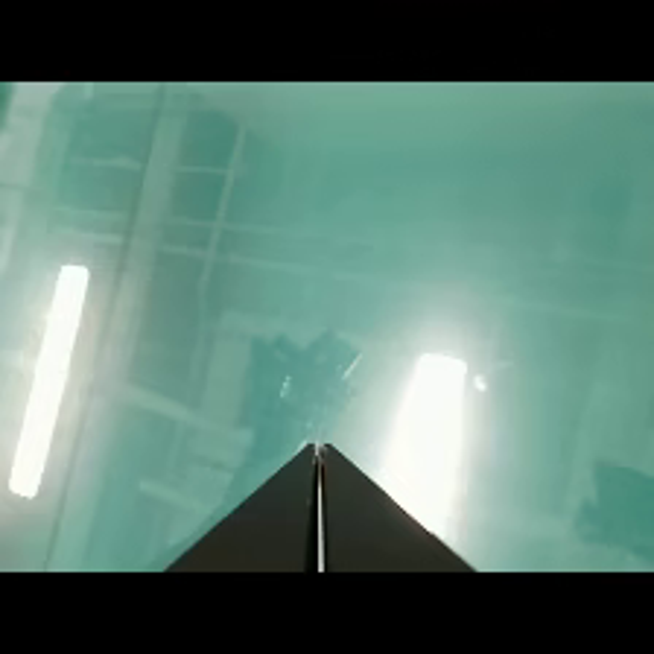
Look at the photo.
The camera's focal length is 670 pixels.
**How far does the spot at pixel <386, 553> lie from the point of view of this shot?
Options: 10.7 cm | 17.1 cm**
10.7 cm

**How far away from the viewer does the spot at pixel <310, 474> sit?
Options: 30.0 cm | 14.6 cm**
14.6 cm

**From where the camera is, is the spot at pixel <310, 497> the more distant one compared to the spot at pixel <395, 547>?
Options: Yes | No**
Yes

